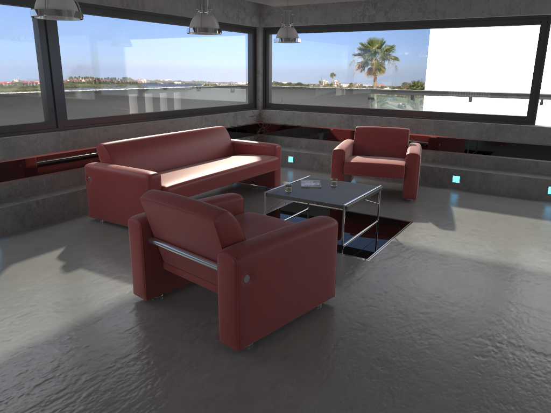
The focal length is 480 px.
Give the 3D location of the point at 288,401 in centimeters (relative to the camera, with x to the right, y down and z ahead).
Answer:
(7, 104, 253)

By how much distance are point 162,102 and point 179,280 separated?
13.8 feet

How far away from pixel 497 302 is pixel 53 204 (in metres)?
4.64

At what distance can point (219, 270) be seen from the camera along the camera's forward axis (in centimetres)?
285

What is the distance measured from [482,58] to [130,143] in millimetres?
5239

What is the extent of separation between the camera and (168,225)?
3.23 m

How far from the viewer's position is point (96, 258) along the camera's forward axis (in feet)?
14.5

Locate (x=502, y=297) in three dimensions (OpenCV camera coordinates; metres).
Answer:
(1.78, 0.71, 3.74)

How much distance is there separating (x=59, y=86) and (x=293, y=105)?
4372mm

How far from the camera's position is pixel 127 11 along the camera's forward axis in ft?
20.8

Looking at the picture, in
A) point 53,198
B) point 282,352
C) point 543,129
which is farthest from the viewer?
point 543,129

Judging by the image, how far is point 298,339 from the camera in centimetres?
312

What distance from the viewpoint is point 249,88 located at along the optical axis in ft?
29.8

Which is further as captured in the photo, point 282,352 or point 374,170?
point 374,170

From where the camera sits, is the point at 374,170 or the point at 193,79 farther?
the point at 193,79

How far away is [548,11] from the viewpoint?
640 centimetres

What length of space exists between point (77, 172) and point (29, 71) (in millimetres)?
1276

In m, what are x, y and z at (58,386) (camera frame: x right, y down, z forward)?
(-1.20, 1.00, 2.64)

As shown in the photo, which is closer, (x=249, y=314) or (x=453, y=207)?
(x=249, y=314)

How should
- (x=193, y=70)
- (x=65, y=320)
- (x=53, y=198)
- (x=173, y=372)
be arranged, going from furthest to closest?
1. (x=193, y=70)
2. (x=53, y=198)
3. (x=65, y=320)
4. (x=173, y=372)

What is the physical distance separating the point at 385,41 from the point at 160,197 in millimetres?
5913

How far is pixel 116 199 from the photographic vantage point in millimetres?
5161

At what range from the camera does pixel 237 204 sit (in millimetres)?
4049
